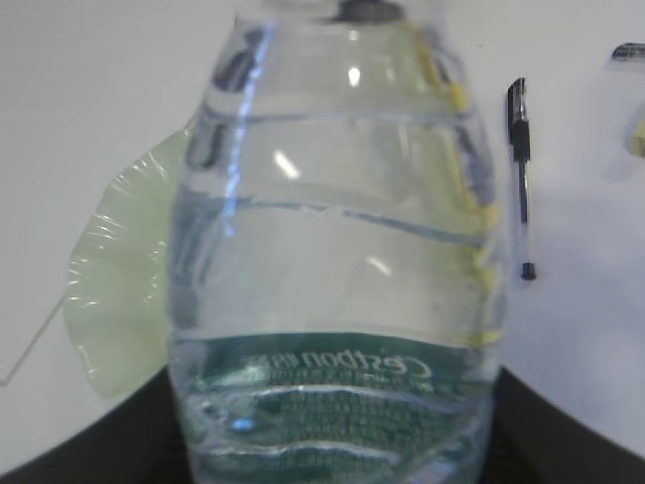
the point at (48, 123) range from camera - 0.60 m.
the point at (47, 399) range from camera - 0.42 m.
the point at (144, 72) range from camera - 0.56 m.
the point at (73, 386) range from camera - 0.41 m.
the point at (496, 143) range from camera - 0.35 m.
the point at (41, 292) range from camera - 0.48 m.
